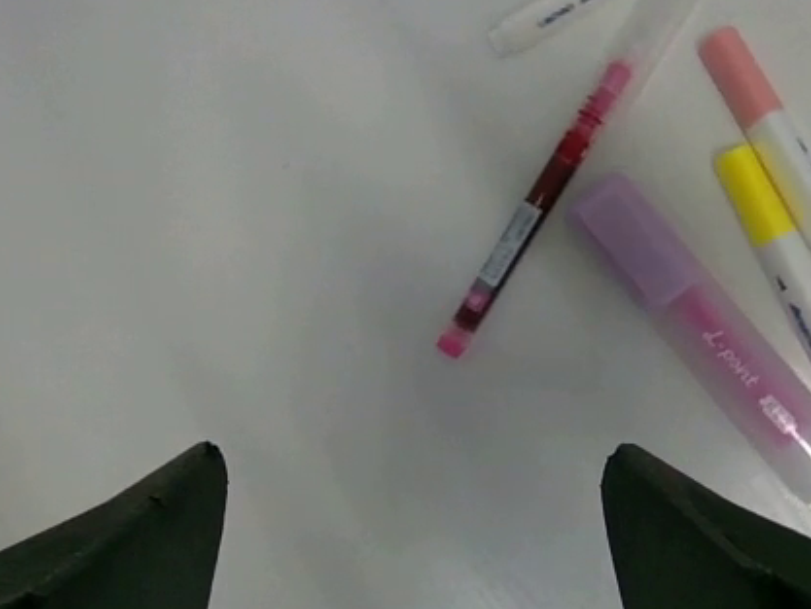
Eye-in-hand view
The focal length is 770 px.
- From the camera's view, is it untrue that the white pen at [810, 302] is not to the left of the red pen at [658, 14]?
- no
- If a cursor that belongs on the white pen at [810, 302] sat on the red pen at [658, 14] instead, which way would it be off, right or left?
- left
